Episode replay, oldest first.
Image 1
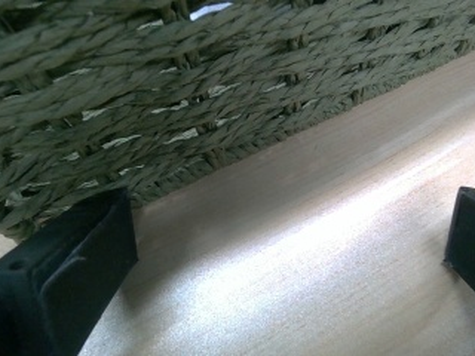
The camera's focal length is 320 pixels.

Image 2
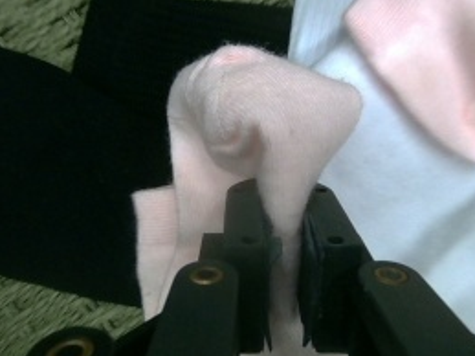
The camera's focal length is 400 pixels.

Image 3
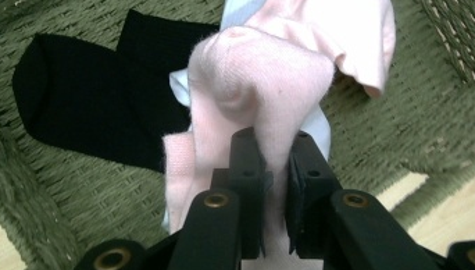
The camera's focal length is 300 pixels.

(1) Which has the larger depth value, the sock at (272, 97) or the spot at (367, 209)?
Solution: the sock at (272, 97)
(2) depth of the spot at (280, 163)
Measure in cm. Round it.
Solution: about 10 centimeters
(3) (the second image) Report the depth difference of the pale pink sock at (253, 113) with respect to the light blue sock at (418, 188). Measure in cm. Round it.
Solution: about -5 centimeters
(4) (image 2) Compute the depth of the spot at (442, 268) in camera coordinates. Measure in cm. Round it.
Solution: about 15 centimeters
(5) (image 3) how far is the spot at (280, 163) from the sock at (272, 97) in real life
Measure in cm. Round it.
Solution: about 2 centimeters
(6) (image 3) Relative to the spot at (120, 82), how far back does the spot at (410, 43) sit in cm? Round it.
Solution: about 6 centimeters
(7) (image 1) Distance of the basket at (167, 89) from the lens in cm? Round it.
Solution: about 7 centimeters
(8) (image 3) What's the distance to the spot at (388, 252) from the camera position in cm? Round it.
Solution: about 6 centimeters
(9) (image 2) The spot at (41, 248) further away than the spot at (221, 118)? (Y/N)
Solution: Y
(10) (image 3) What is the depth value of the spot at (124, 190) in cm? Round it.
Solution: about 24 centimeters
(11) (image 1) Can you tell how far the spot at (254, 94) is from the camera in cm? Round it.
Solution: about 9 centimeters
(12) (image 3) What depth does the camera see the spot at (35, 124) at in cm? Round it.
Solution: about 22 centimeters
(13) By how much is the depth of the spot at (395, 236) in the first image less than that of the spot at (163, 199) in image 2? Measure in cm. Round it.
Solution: 3 centimeters
